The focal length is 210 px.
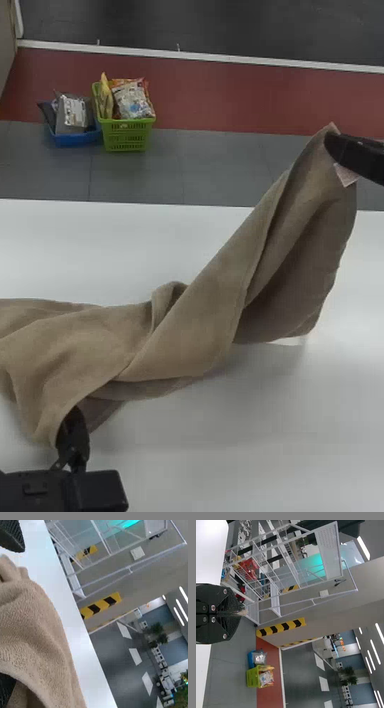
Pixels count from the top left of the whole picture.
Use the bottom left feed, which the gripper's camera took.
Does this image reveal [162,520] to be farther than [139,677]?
No

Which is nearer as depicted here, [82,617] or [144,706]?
[82,617]

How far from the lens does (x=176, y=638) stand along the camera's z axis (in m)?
12.167

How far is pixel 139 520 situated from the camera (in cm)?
225.1

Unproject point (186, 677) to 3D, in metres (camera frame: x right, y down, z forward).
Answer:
(4.216, 2.876, 9.647)

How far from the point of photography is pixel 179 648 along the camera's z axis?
39.372ft

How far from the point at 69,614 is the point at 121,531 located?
6.742 feet

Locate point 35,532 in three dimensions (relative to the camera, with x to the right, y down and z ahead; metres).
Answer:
(-0.152, -0.213, 0.549)

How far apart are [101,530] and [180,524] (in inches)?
32.31

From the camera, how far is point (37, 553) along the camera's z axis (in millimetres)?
492

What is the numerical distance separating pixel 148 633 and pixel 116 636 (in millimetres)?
7476

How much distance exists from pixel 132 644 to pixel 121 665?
320.8 cm

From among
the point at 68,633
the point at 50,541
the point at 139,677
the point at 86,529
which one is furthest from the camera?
the point at 139,677

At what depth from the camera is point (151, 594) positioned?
2.541 meters

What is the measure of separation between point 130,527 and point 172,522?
0.453m

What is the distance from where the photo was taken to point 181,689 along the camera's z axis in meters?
8.917

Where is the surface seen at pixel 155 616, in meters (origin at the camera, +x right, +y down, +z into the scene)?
(3.656, 0.140, 12.603)

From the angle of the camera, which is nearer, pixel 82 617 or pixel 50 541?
pixel 50 541

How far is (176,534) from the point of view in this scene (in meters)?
2.078

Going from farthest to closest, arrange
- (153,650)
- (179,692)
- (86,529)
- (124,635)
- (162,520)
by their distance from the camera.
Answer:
(153,650), (179,692), (124,635), (86,529), (162,520)

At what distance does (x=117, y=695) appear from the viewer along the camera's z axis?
3421 millimetres

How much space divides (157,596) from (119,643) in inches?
115.31

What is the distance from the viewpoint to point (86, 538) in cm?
223.5
